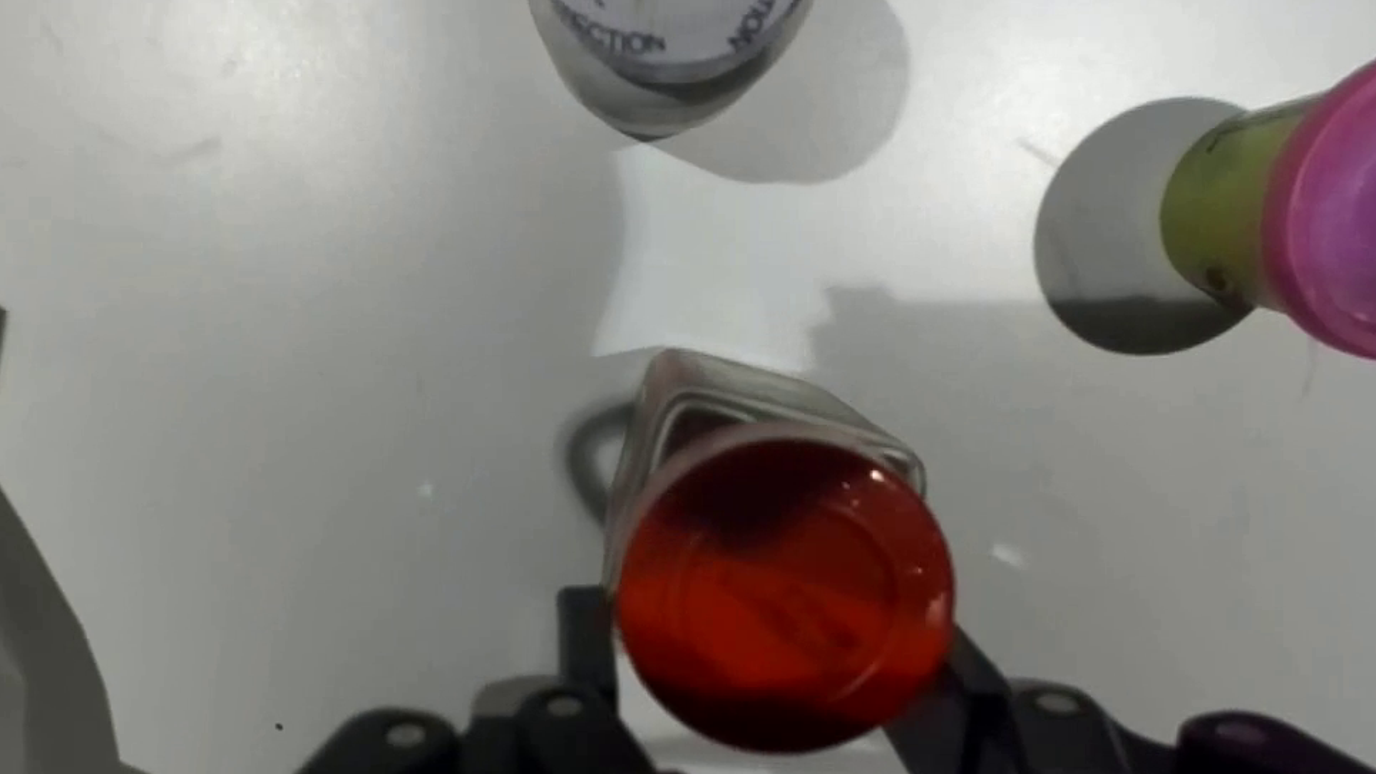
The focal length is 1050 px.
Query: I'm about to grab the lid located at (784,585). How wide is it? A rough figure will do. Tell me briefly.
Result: The width of the lid located at (784,585) is 0.04 m.
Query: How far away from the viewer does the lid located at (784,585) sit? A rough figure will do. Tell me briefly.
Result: Looking through the camera, the lid located at (784,585) is about 0.14 m away.
